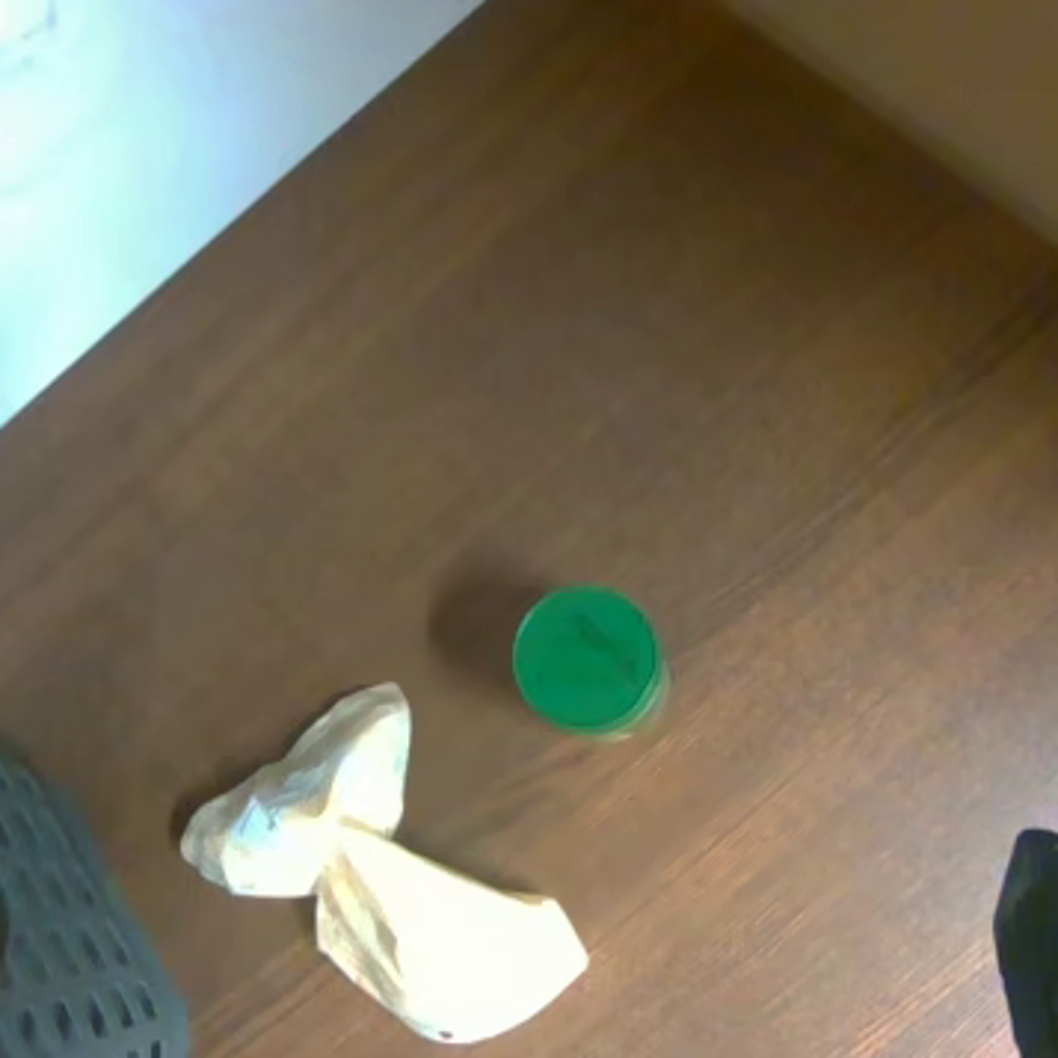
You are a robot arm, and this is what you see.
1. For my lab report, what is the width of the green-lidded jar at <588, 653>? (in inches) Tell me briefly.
2.7 in
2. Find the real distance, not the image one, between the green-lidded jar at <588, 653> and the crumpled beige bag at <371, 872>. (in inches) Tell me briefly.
Estimated: 5.7 in.
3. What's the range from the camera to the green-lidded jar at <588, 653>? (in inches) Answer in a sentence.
Its depth is about 17.2 in.
